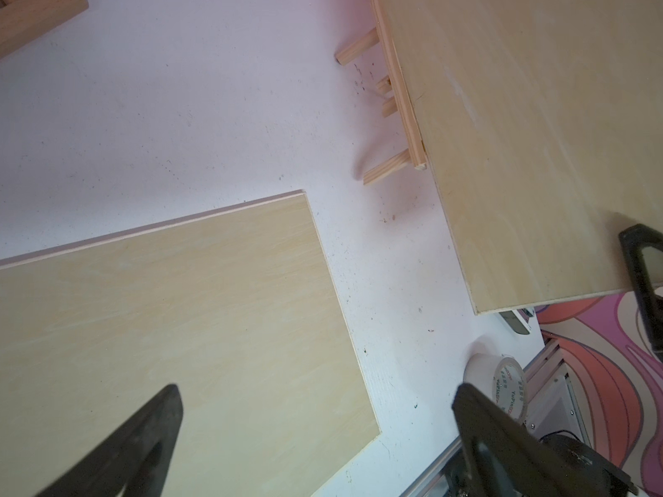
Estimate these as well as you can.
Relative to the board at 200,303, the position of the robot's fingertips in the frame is lower.
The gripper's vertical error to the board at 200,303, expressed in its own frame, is 8.7 centimetres down.
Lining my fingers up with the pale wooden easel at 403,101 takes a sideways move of 10.4 centimetres to the right.
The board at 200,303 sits 21.5 centimetres from the gripper's fingertips.
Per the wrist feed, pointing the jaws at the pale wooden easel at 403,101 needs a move up.
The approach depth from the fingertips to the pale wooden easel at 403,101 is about 30.8 centimetres.
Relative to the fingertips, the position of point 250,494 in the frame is lower.
